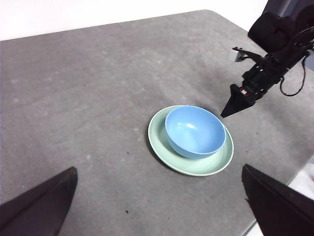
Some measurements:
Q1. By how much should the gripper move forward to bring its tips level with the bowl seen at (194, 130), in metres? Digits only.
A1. 0.390

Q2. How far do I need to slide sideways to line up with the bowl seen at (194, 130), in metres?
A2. right 0.081

